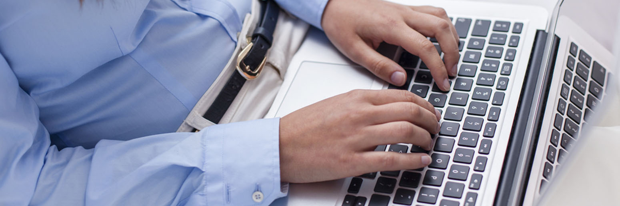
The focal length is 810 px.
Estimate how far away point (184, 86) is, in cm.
61.5
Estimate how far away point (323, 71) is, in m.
0.671
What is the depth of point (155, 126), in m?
0.618
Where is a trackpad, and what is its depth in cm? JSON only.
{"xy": [324, 84], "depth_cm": 65.9}
